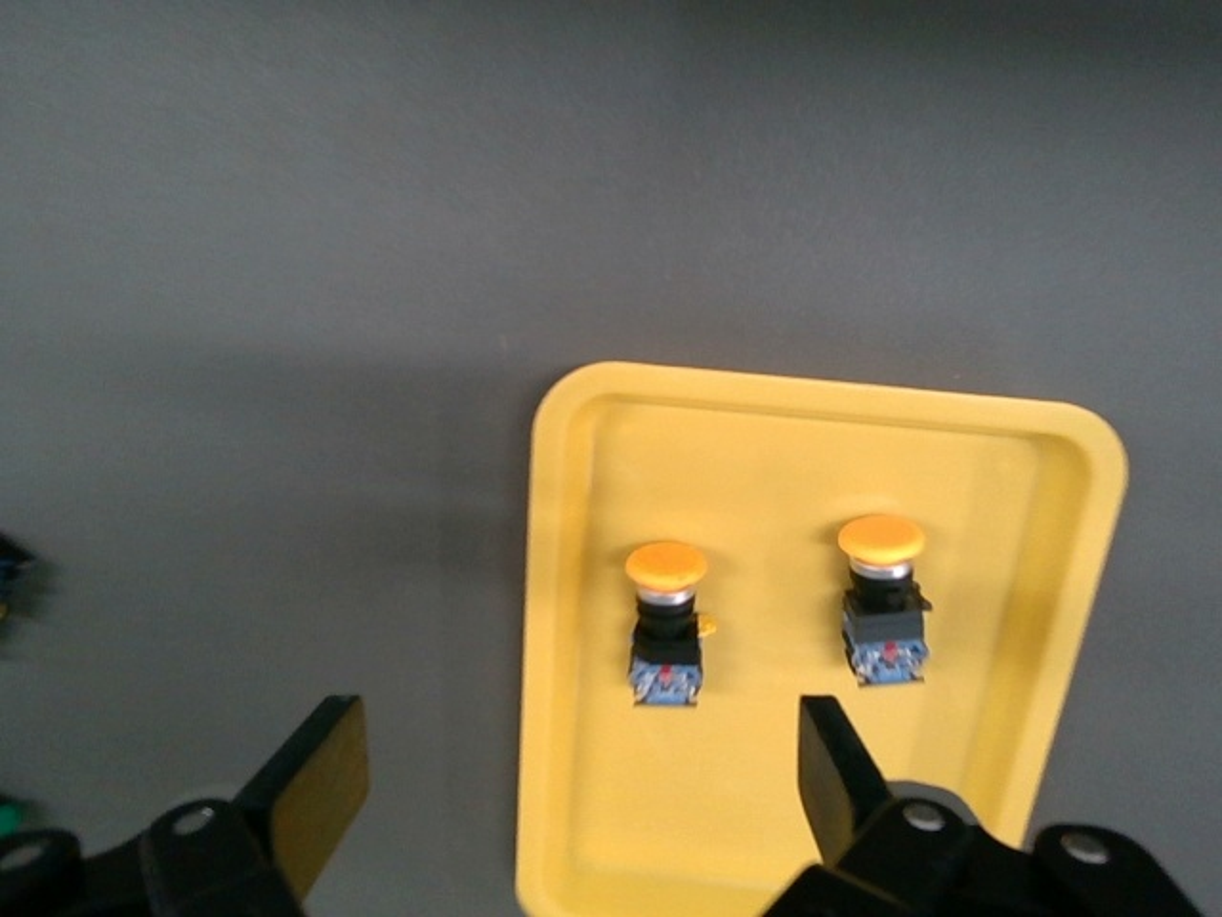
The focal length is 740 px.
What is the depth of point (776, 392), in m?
0.33
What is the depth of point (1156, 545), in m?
0.36
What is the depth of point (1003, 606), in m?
0.38
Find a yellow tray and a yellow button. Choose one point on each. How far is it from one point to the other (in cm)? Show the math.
Yellow tray: pixel (655, 810), depth: about 42.8 cm
Yellow button: pixel (871, 539), depth: about 34.7 cm
Gap in the image plane: about 19.3 cm
Depth gap = 42.8 - 34.7 = 8.1 cm
Straight-line distance = sqrt(gap in the image plane^2 + depth gap^2) = sqrt(19.3^2 + 8.1^2) = 20.9 cm
